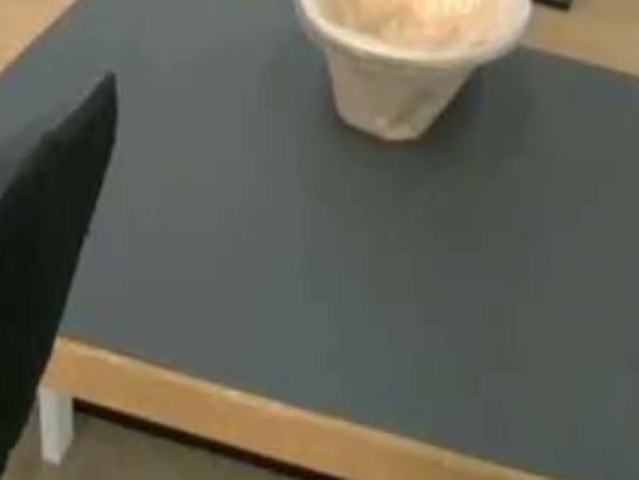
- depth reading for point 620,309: 399 mm
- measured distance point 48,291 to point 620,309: 356 mm
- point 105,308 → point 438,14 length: 323 mm
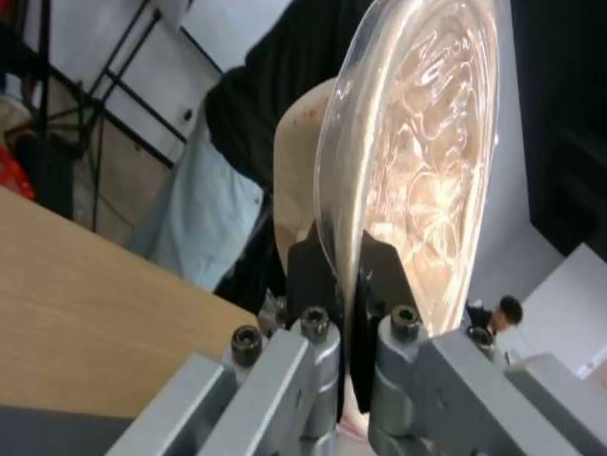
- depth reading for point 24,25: 2000 mm
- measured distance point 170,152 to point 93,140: 804 mm
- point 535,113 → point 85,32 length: 4509 mm
